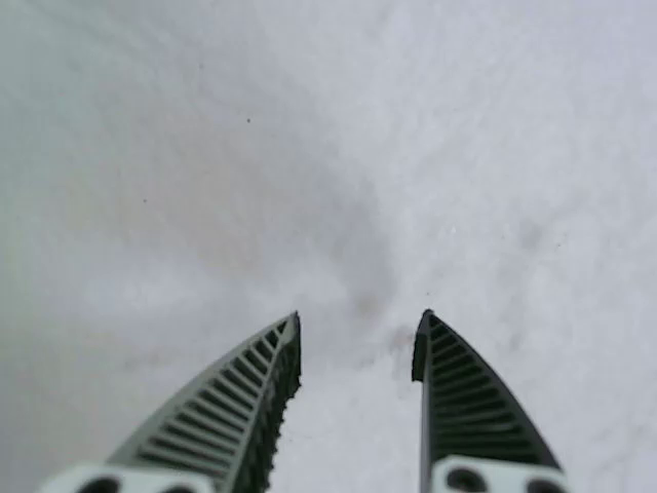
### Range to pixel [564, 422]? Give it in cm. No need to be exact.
About 14 cm.

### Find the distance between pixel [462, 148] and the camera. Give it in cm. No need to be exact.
13 cm from the camera.

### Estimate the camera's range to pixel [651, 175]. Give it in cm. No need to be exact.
Looks like 13 cm.

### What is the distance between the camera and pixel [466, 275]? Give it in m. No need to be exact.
0.13 m or so.

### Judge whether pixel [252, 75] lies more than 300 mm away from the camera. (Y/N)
N

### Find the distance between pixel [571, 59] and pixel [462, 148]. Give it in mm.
They're about 35 mm apart.

